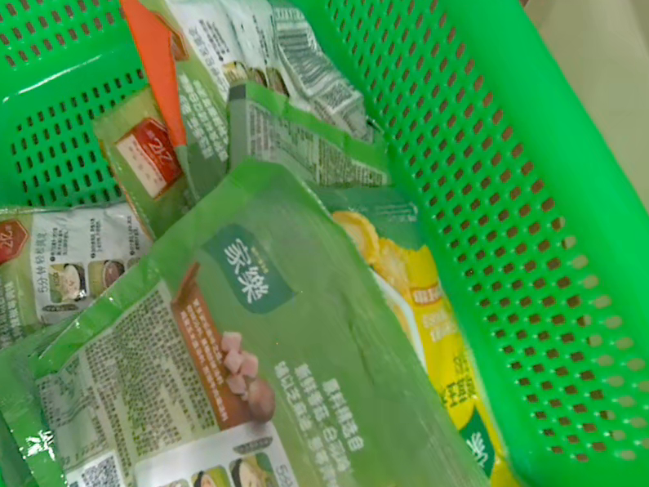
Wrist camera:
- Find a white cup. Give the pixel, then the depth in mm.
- I can't tell, because I don't see any white cup.
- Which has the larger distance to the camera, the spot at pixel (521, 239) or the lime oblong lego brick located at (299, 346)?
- There isn't a lime oblong lego brick in this view.
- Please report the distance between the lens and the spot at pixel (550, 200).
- 209 millimeters
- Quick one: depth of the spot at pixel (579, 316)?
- 209 millimeters
